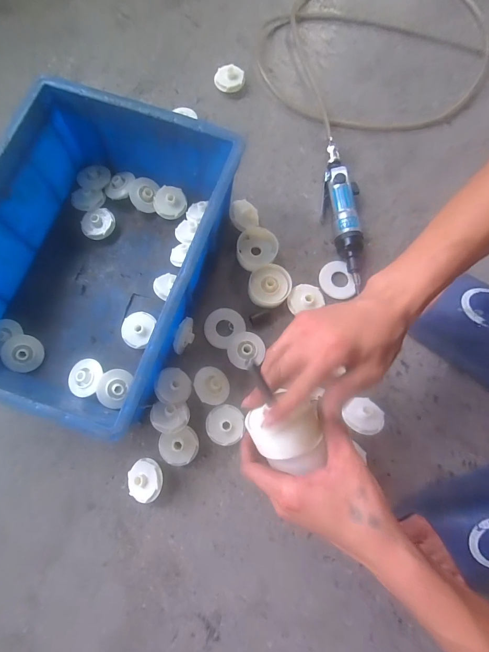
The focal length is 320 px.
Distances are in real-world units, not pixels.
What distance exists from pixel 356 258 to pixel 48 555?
24.16 inches

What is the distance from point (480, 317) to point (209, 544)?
1.544 feet

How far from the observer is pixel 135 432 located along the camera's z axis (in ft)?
1.466

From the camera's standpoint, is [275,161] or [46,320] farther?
[275,161]

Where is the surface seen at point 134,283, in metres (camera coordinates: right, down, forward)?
(-0.181, -0.067, 0.486)

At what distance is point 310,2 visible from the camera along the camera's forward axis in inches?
26.88

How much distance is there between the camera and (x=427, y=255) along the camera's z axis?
313 millimetres

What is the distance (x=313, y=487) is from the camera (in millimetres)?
271

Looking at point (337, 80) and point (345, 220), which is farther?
point (337, 80)

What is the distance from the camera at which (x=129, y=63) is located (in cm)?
60.1

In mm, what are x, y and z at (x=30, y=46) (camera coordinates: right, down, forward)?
(-434, -558, 590)

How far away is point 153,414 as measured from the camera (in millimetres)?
429

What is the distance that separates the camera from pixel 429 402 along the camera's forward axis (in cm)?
51.0

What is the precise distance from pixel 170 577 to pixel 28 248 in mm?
523

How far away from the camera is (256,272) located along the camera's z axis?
0.502 meters

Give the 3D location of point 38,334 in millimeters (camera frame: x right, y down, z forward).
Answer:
(-326, 14, 456)

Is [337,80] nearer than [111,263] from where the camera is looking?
No

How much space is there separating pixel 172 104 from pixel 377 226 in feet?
1.441

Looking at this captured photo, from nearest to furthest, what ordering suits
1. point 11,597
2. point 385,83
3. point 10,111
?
point 11,597 → point 10,111 → point 385,83

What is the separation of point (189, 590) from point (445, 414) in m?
0.437

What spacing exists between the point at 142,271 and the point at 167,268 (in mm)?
41

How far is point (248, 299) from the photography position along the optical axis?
506 millimetres

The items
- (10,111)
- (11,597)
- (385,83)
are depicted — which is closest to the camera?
(11,597)
